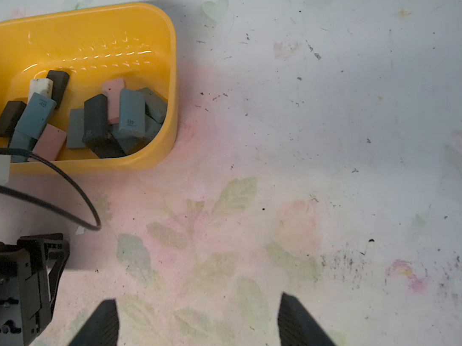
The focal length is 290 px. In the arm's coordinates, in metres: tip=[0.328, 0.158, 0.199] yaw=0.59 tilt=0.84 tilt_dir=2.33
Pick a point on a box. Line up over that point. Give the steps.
Box: at (61, 31)
Where the gripper would land: (229, 277)
Gap right in the picture ~ -0.180 m
Gap up in the picture ~ 0.246 m
Picture right, in the arm's axes = (cos(yaw), sin(yaw)) = (cos(0.59), sin(0.59)) = (0.831, 0.556)
Picture up, in the arm's axes = (-sin(yaw), cos(yaw)) = (-0.556, 0.831)
Move = gap right * picture right + gap up * picture up = -0.180 * (0.831, 0.556) + 0.246 * (-0.556, 0.831) = (-0.286, 0.104) m
Target = tip + move = (0.328, 0.158) + (-0.286, 0.104) = (0.042, 0.262) m
Distance to move = sqrt((-0.286)**2 + 0.104**2) = 0.304 m
Lined up before moving (within 0.02 m)? 0.304 >= 0.02, so no
